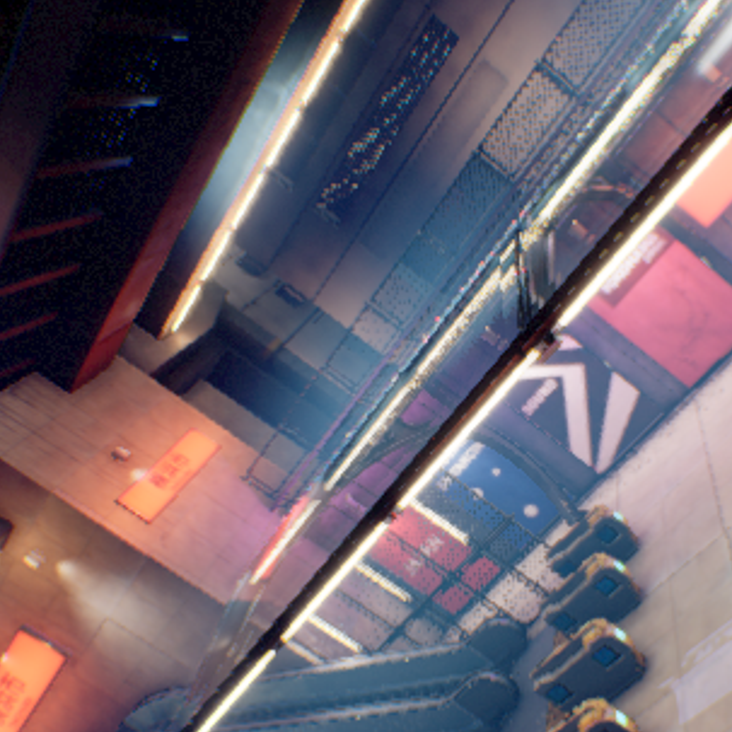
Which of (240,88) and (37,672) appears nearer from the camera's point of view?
(240,88)

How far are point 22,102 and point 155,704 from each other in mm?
16348

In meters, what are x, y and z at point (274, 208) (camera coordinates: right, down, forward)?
(-4.56, -8.12, 43.68)

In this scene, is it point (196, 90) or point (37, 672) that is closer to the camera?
point (196, 90)

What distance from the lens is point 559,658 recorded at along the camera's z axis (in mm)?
13865

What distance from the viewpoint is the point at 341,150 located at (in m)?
41.4

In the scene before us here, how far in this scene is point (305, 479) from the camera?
15.0 meters

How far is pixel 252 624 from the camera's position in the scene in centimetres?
2148

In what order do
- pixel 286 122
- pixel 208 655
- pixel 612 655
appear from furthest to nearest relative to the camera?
pixel 286 122
pixel 612 655
pixel 208 655

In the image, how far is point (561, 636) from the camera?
56.5 ft

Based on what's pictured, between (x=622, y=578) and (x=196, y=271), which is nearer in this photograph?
(x=622, y=578)

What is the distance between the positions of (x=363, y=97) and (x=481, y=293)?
3312 cm

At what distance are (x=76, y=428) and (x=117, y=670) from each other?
7371 mm

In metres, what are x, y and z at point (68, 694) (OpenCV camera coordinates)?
(-9.15, 10.42, 24.74)

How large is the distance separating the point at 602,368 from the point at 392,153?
931 inches

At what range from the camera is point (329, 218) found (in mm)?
43529

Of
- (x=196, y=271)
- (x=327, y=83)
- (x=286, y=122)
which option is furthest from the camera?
(x=327, y=83)

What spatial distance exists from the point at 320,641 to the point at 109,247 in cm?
1229

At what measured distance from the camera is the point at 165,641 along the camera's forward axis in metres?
22.7

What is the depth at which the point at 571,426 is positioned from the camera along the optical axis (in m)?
21.0

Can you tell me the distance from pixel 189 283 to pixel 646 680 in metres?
20.6

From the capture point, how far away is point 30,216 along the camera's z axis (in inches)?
769

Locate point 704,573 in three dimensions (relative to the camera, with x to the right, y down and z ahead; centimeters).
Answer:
(647, 397, 1367)
